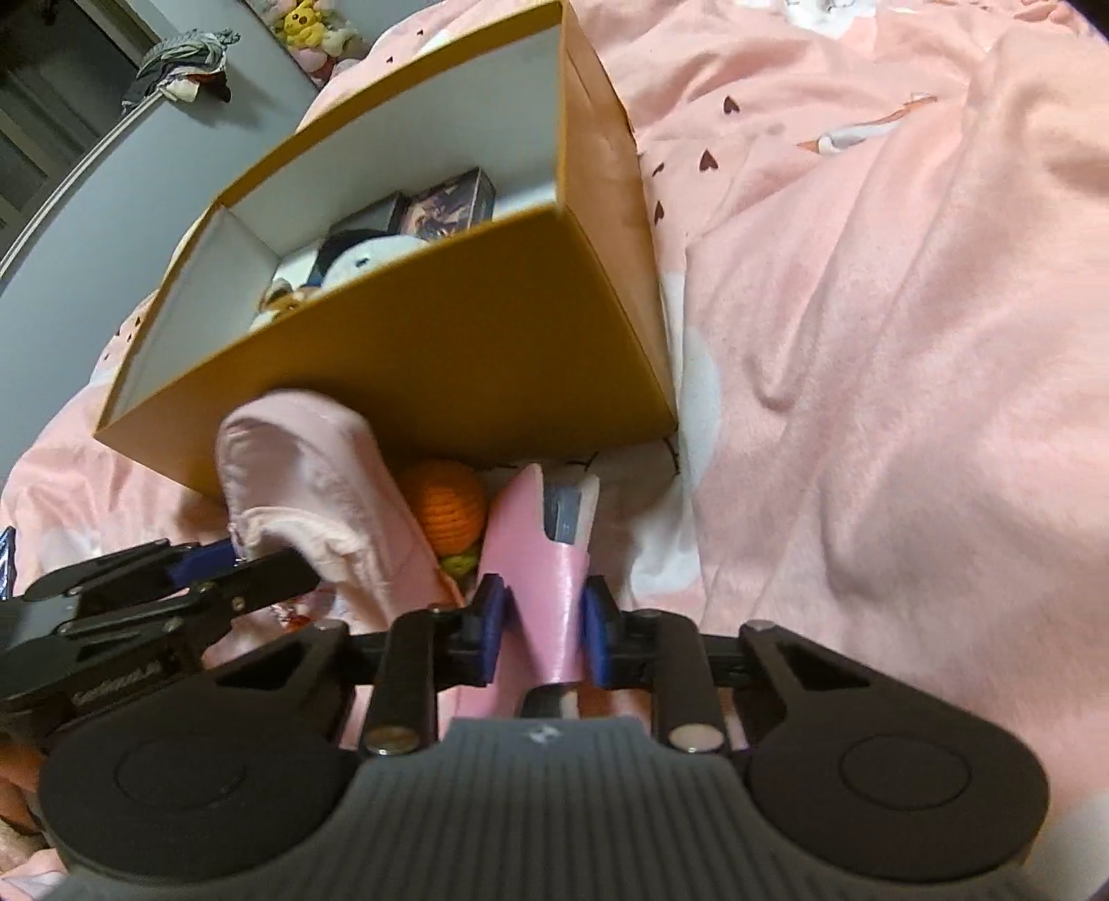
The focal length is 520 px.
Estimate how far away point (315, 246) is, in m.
0.359
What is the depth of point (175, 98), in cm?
100.4
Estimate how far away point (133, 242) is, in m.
1.026
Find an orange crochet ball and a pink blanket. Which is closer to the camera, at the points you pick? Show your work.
Orange crochet ball: at (444, 492), depth ≈ 20.1 cm
Pink blanket: at (879, 192), depth ≈ 12.6 cm
Comparison: 12.6 < 20.1
Closer: pink blanket
